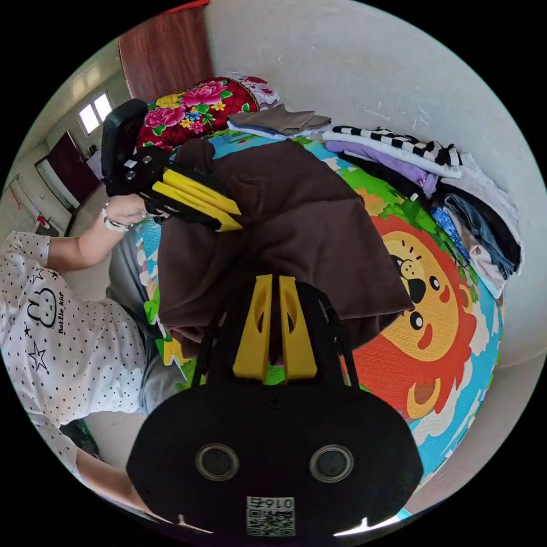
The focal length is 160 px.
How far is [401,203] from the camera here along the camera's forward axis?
301mm

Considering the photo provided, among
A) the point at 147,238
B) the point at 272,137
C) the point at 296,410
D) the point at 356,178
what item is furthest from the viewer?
the point at 272,137

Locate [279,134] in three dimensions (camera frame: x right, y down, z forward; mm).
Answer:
(16, -511, 438)

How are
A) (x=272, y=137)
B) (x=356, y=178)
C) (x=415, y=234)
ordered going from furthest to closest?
(x=272, y=137) → (x=356, y=178) → (x=415, y=234)

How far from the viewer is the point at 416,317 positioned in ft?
0.613

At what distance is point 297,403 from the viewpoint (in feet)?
0.142

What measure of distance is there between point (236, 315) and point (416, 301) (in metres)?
0.275

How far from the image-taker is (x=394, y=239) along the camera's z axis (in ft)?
0.827

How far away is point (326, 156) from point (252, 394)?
56.5 cm

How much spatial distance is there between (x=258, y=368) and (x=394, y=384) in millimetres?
220

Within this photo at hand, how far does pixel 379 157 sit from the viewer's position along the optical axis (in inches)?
11.91

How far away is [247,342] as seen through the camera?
0.070 meters

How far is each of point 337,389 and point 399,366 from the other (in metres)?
0.206

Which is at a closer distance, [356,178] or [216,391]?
[216,391]

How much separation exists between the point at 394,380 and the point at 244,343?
0.224 metres

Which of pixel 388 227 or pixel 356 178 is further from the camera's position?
pixel 356 178

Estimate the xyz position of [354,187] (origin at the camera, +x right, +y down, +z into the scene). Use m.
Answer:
(0.192, -0.218, 0.322)

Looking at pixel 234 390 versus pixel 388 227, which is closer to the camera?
pixel 234 390

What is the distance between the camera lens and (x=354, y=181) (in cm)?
33.4

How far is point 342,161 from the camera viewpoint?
383mm

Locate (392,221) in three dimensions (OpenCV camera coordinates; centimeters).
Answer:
(24.8, -11.9, 27.2)

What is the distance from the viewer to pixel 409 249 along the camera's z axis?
240 mm
